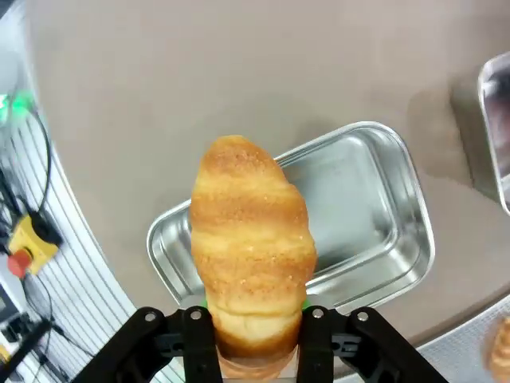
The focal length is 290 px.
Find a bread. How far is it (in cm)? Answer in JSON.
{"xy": [251, 240], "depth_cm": 9.4}
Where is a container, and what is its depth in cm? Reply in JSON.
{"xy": [358, 216], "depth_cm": 22.7}
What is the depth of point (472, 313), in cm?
24.8
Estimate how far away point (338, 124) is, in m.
0.213
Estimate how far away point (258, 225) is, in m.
0.095
